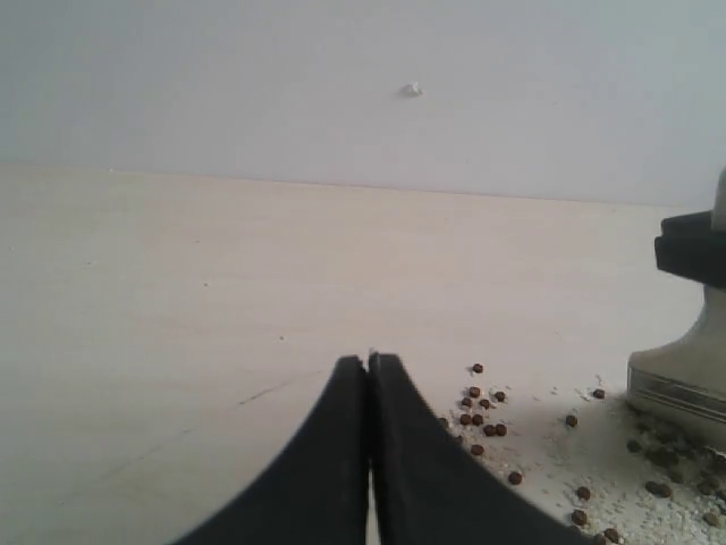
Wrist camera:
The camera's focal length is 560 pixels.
pixel (16, 333) distance from viewpoint: 40.6 cm
viewer distance to pixel (669, 394): 36.8 cm
estimated depth of pixel (25, 410): 34.8 cm
